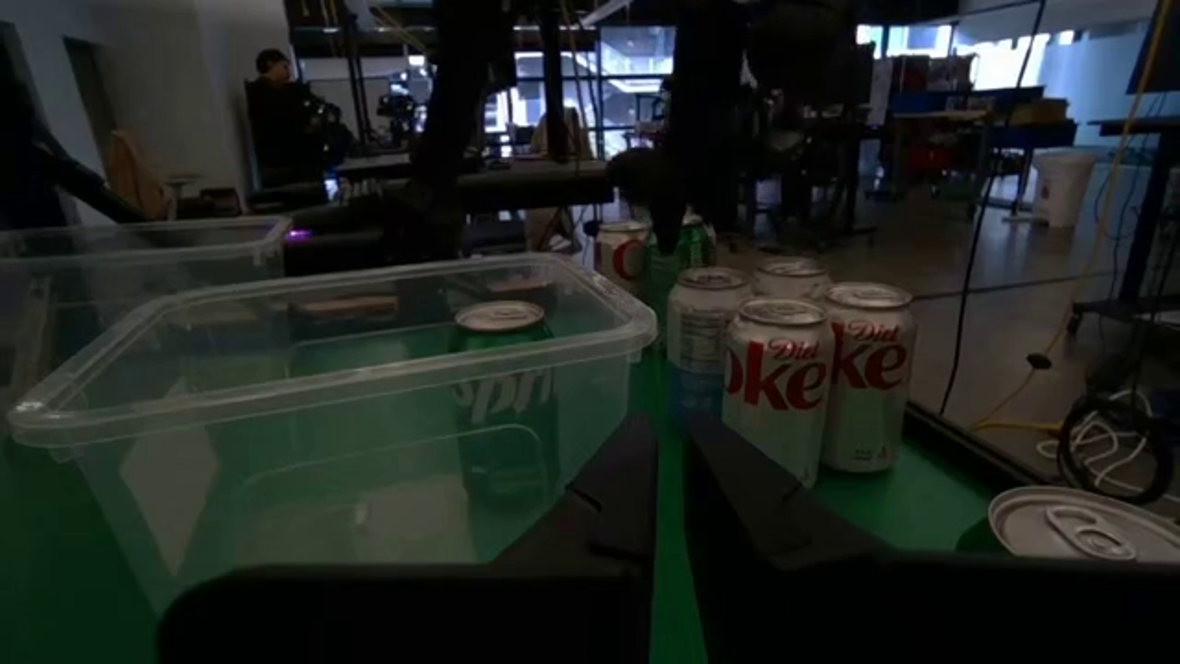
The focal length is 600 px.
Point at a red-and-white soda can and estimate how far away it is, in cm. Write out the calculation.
Pixel: (780, 342)
Edges: (725, 384), (828, 395)
Apparent size = sqrt((828 - 725)^2 + (395 - 384)^2) = 104 px
Physical size ≈ 6.1 cm
Distance from the camera = focal length * physical size / apparent size = 600 * 6.1 / 104 = 35.2 cm
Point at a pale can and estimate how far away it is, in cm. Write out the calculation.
Pixel: (710, 292)
Edges: (677, 423), (717, 267)
Apparent size = sqrt((717 - 677)^2 + (423 - 267)^2) = 161 px
Physical size ≈ 12.1 cm
Distance from the camera = focal length * physical size / apparent size = 600 * 12.1 / 161 = 45.1 cm
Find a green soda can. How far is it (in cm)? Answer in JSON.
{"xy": [506, 404], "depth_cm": 26.6}
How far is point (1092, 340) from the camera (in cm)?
267.2
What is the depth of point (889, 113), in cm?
421.8
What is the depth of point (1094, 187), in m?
4.018
